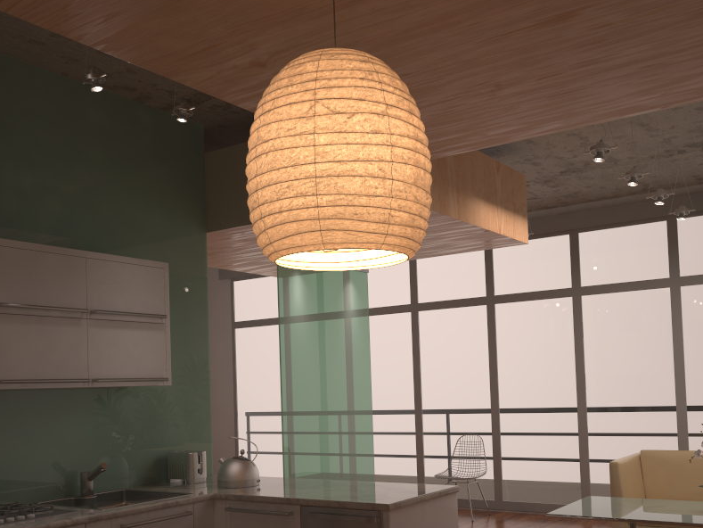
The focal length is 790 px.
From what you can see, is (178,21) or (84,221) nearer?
(178,21)

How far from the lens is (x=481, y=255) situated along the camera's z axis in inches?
366

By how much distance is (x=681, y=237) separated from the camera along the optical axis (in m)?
8.05

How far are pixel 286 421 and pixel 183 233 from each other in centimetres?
175

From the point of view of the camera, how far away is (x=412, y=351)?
31.7ft

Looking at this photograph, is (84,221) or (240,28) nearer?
(240,28)

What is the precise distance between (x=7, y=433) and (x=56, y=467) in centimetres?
37

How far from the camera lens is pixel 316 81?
5.40 feet

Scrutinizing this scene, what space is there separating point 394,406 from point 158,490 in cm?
542

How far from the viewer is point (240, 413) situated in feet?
36.7

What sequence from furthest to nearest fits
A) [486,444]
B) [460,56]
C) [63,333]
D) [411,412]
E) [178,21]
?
[411,412] → [486,444] → [63,333] → [460,56] → [178,21]

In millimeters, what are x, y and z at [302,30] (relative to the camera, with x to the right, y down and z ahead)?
(-179, -848, 3009)

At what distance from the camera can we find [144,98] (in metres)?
5.27

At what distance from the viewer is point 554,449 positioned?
850 cm

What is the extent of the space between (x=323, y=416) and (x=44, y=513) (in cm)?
308

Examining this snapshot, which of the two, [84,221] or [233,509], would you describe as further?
[84,221]

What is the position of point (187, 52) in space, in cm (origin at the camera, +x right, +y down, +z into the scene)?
(-63, -81, 316)

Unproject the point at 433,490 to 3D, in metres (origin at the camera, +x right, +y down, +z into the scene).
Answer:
(0.45, 1.25, 4.24)

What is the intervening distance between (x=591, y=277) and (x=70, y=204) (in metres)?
5.70

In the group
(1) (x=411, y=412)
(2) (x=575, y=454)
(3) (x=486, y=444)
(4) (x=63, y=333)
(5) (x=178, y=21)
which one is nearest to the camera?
(5) (x=178, y=21)

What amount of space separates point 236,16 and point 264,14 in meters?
0.10

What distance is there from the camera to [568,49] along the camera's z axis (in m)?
3.25

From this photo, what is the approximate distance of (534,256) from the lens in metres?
8.92
